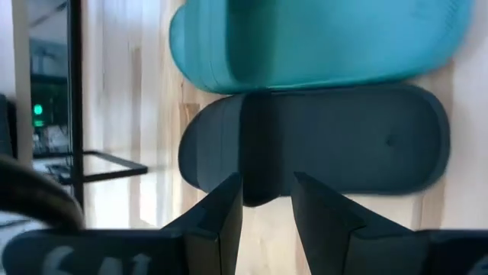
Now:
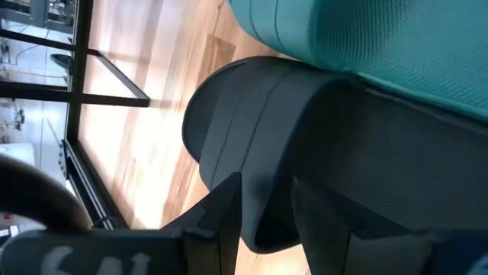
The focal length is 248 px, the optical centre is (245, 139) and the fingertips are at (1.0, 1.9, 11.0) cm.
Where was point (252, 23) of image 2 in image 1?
[202, 81]
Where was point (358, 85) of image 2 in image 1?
[266, 92]
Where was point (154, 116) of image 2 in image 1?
[153, 180]
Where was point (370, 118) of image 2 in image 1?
[281, 108]
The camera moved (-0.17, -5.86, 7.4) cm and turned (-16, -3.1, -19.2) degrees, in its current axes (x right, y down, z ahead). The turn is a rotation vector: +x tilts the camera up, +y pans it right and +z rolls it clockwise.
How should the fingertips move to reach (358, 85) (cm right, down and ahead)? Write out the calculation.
In image 1: (266, 92)
Lens distortion: small
With the camera's turn undone = (266, 92) rotated by (16, 3.1, 19.2) degrees = (310, 28)
Shift in y = 28 - 85 = -57 px
Pixels from centre = 28 - 139 = -111 px
Depth = (focal length * move down - pixels from centre * move ahead) / shift = (248 * (-5.86) - (-111) * 7.4) / (-57) = (-1453.28 - (-821.4)) / (-57) = -631.88 / (-57) = 11.1 cm
Right of the camera = (x - centre x) * depth / focal length = (358 - 245) * 11.1 / 248 = 5.1 cm
Down from the camera = (y - centre y) * depth / focal length = (85 - 139) * 11.1 / 248 = -2.4 cm
From the fingertips = (right, down, depth) - fingertips = (5.1, -2.4, 11.1) - (1.0, 1.9, 11.0) = (4.1, -4.3, 0.1) cm
Would the fingertips close on that exact spot? no
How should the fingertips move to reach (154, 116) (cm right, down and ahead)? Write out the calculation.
In image 1: (153, 180)
Lens distortion: small
With the camera's turn undone = (153, 180) rotated by (16, 3.1, 19.2) degrees = (170, 81)
Shift in y = 81 - 116 = -35 px
Pixels from centre = 81 - 139 = -58 px
Depth = (focal length * move down - pixels from centre * move ahead) / shift = (248 * (-5.86) - (-58) * 7.4) / (-35) = (-1453.28 - (-429.2)) / (-35) = -1024.08 / (-35) = 29.3 cm
Right of the camera ≈ -10.9 cm
Down from the camera ≈ -2.8 cm
From the fingertips = (right, down, depth) - fingertips = (-10.9, -2.8, 29.3) - (1.0, 1.9, 11.0) = (-11.9, -4.7, 18.3) cm
Would the fingertips close on that exact spot? no
